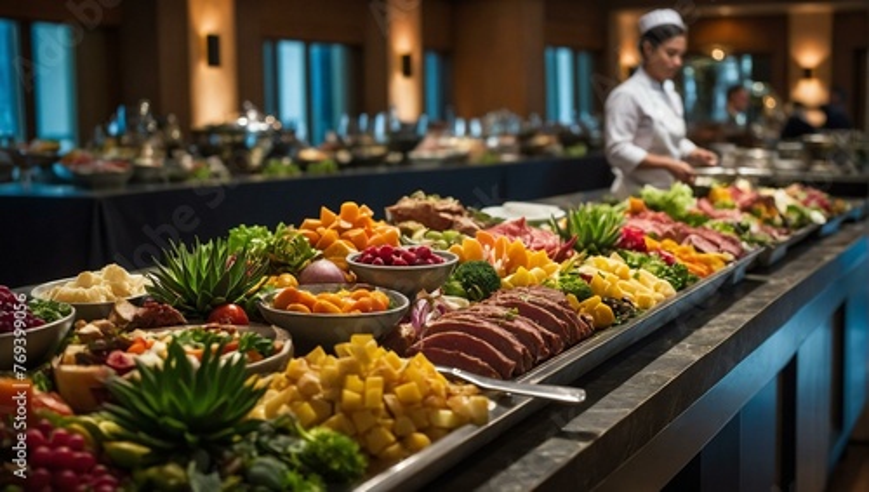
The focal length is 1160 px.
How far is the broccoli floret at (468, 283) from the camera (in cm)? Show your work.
Endpoints: (442, 286), (501, 286)
Actual size: about 12.0 cm
Apparent size = 501 - 442 = 59 px
Distance = focal length * actual size / apparent size = 1160 * 12.0 / 59 = 235.9 cm
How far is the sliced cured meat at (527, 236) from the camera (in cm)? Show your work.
Endpoints: (492, 226), (567, 258)
Actual size: about 20.8 cm
Apparent size = sqrt((567 - 492)^2 + (258 - 226)^2) = 82 px
Distance = focal length * actual size / apparent size = 1160 * 20.8 / 82 = 294.2 cm
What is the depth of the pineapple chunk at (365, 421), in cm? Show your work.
Endpoints: (351, 420), (376, 420)
Actual size: about 3.3 cm
Apparent size = 376 - 351 = 25 px
Distance = focal length * actual size / apparent size = 1160 * 3.3 / 25 = 153.1 cm
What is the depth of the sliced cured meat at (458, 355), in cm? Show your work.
Endpoints: (412, 346), (514, 371)
Actual size: about 17.1 cm
Apparent size = sqrt((514 - 412)^2 + (371 - 346)^2) = 105 px
Distance = focal length * actual size / apparent size = 1160 * 17.1 / 105 = 188.9 cm
